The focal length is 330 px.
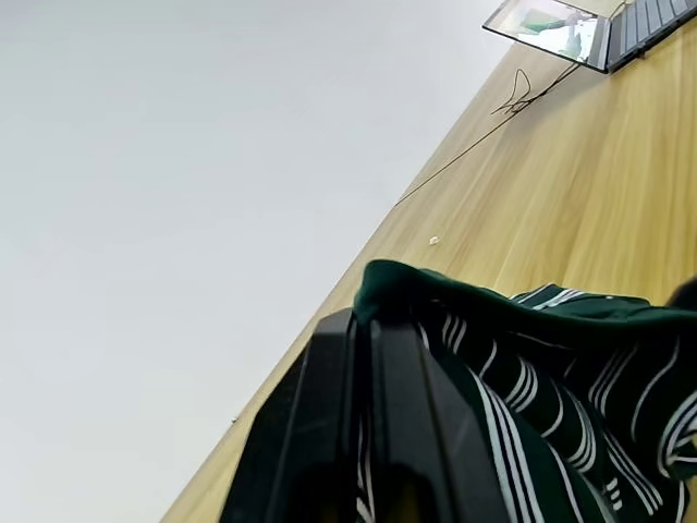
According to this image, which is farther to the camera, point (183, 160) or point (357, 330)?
point (183, 160)

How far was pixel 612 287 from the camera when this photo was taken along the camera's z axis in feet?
0.873

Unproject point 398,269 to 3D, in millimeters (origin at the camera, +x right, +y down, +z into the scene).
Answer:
(12, -4, 91)

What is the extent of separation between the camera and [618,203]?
32.0 centimetres

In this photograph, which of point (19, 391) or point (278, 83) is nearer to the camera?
point (19, 391)

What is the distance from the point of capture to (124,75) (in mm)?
650

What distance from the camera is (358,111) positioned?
0.880 m

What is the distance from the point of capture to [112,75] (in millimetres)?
642

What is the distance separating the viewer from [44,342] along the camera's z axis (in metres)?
0.597

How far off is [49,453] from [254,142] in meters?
0.730

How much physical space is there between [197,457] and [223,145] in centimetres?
67.8

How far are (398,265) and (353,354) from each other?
31 mm

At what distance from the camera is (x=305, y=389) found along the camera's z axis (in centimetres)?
6.4

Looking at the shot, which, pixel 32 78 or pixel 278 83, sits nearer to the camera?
pixel 32 78

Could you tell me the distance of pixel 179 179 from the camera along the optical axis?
0.698m

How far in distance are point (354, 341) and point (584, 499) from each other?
4.07 inches

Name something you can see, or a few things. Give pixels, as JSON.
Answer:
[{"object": "cloth", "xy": [543, 371]}, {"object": "laptop", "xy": [577, 27]}, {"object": "thin cable", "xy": [513, 92]}]

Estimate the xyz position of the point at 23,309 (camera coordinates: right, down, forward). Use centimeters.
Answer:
(-59.1, 4.8, 58.4)
